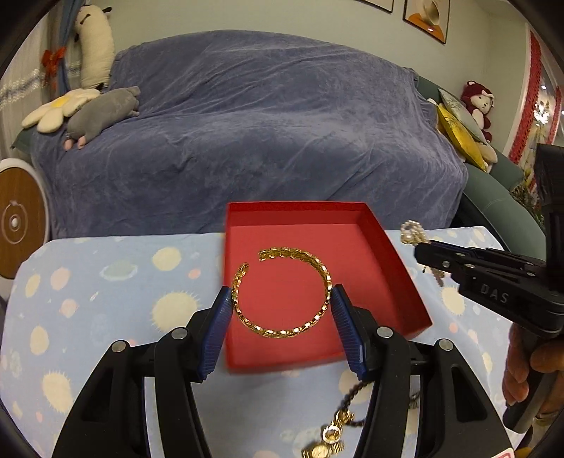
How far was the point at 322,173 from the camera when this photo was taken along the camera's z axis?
0.76m

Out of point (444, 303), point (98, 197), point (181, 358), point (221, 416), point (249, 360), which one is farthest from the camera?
point (98, 197)

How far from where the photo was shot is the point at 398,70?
1.03m

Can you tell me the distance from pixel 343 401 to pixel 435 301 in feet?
0.75

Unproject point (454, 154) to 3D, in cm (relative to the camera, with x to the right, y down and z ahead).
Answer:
(101.3, -48.9, 93.4)

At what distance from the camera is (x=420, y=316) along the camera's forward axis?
9.04 inches

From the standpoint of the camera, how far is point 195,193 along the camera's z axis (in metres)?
0.73

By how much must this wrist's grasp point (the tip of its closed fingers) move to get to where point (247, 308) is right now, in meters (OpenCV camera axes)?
(-0.045, 0.055, 0.131)

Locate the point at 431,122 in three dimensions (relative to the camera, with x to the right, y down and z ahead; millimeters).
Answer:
(983, -764, 1058)

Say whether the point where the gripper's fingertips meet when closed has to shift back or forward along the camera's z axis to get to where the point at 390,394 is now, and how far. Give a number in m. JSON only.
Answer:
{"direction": "back", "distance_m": 0.087}

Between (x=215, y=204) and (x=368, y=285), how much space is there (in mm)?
627

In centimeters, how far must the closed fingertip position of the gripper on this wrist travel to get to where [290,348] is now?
13.7

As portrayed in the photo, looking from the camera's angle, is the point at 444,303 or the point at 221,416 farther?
the point at 444,303

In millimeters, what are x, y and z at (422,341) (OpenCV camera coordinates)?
(199, 150, 240)

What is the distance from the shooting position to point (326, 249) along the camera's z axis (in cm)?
34.8

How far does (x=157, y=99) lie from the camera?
862mm

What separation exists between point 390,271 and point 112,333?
1.321 ft

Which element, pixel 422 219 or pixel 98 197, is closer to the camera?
pixel 98 197

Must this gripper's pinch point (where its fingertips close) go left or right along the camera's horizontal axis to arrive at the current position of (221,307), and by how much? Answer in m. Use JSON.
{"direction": "left", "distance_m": 0.029}

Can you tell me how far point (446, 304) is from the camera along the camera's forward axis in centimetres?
28.6

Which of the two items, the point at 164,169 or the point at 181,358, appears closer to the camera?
the point at 181,358

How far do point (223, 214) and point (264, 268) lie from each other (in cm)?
53.7

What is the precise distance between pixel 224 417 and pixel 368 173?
86.3 cm

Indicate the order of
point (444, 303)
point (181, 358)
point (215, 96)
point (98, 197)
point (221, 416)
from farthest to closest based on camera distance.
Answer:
point (215, 96), point (98, 197), point (444, 303), point (221, 416), point (181, 358)

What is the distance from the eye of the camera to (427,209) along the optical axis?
35.34 inches

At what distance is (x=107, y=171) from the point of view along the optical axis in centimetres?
60.6

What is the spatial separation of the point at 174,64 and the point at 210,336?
140.3cm
